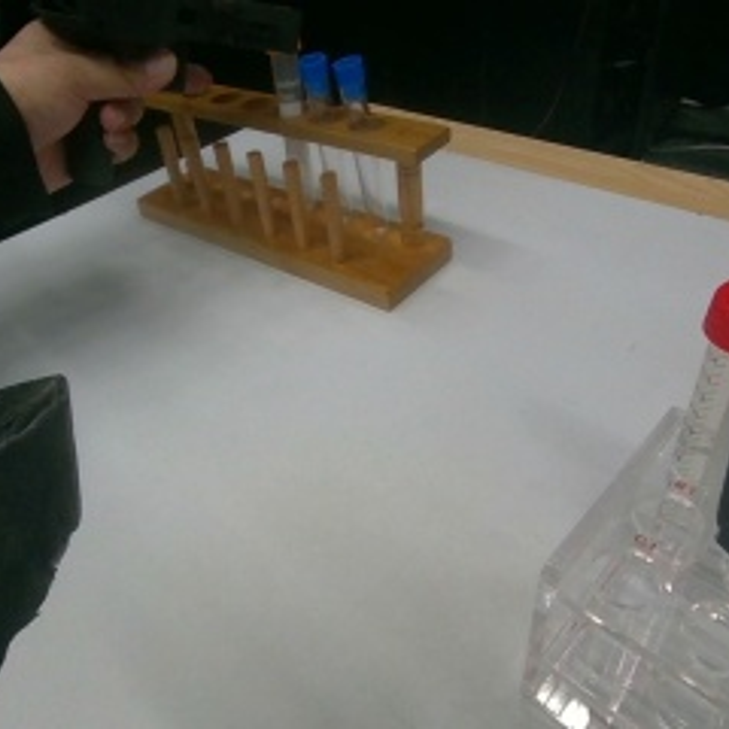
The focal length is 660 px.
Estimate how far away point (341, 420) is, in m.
0.321
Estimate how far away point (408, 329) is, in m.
0.368
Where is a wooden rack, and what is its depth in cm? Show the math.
Location: (366, 253)
Opposite edges: (284, 269), (310, 119)
Apparent size = sqrt((310 - 284)^2 + (269 - 119)^2) = 152 px
Physical size ≈ 9.2 cm
Distance = focal length * physical size / apparent size = 660 * 9.2 / 152 = 39.9 cm
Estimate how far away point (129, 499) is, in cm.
29.8
